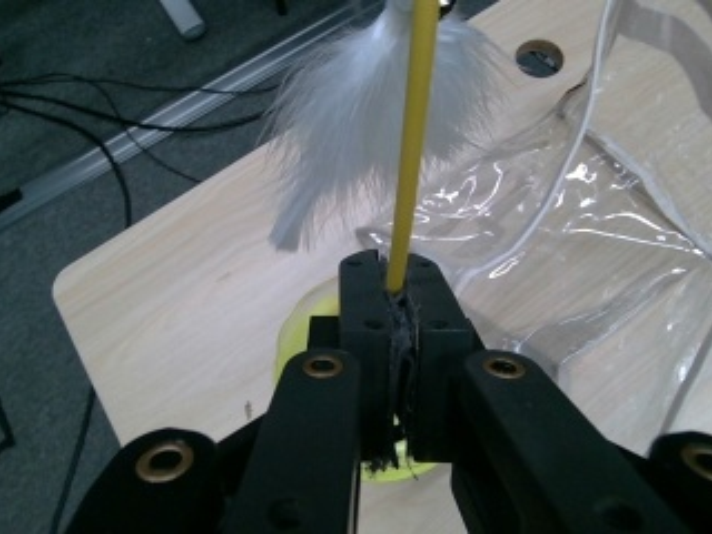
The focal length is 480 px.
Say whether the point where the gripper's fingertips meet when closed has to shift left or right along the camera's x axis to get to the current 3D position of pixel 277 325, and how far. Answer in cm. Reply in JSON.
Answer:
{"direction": "left", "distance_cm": 7.9}

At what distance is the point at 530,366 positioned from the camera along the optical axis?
0.250 feet

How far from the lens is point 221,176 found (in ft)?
1.613

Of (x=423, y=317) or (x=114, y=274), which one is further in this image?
(x=114, y=274)

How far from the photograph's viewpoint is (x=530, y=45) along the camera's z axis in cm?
52.0

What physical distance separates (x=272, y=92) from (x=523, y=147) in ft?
3.065

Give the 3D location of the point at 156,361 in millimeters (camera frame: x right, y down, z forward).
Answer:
(-184, 87, 440)

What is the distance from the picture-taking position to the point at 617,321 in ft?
1.403

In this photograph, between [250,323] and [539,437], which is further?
[250,323]

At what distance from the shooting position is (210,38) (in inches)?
52.04

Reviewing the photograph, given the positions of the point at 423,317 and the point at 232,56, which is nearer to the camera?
the point at 423,317

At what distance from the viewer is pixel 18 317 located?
1120 millimetres

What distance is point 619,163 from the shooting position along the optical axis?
462 mm

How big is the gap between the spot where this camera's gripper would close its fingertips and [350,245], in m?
0.350

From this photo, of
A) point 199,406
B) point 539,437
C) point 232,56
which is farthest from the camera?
point 232,56

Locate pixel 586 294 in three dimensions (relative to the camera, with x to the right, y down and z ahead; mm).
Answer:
(205, 25, 436)

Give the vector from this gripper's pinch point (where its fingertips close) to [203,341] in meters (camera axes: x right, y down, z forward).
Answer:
(-0.148, 0.061, 0.329)

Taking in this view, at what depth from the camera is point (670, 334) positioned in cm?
42.3

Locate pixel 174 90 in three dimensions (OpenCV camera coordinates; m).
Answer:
(-0.488, -0.475, 1.280)

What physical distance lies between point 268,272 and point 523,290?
9.30 inches

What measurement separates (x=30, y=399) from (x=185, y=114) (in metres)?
0.781

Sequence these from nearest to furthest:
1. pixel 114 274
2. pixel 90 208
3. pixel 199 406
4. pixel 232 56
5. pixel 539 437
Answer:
pixel 539 437 → pixel 199 406 → pixel 114 274 → pixel 90 208 → pixel 232 56

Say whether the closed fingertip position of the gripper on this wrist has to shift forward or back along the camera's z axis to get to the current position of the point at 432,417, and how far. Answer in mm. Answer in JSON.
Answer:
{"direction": "back", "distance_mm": 29}

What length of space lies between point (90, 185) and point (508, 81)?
43.10 inches

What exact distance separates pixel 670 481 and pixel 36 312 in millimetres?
1333

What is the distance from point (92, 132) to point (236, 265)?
3.439ft

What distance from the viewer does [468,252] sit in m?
0.452
